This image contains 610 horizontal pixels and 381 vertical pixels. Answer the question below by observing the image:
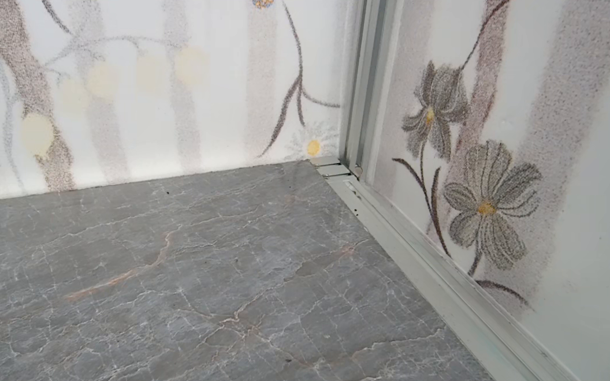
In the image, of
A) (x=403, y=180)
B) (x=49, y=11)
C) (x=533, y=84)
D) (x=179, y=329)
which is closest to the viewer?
(x=179, y=329)

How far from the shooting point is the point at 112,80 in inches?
16.97

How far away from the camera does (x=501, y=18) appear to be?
358 mm

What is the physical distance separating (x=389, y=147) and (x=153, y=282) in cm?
33.7

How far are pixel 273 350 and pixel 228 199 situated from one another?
7.74 inches

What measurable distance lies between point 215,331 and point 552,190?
0.881ft

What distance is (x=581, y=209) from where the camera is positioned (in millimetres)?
309

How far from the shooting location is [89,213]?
37.4cm

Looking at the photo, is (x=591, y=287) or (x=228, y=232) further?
(x=228, y=232)

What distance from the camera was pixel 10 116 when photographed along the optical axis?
1.315ft

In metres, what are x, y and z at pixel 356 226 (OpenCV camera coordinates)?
(0.047, 0.034, 0.389)

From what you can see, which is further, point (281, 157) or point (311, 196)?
point (281, 157)

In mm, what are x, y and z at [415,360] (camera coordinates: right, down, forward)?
(70, 105, 261)

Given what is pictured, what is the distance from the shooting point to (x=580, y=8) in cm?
30.0

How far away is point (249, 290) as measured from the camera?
0.302 m

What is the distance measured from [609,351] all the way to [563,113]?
158 mm

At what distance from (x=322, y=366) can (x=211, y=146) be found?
330 millimetres

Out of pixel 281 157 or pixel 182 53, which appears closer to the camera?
pixel 182 53

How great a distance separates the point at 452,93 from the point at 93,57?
37.4cm

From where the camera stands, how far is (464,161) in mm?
407

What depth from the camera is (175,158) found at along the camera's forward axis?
491 mm

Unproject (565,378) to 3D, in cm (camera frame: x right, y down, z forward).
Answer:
(18.3, 12.9, 30.2)

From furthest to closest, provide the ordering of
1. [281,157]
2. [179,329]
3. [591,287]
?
[281,157]
[591,287]
[179,329]
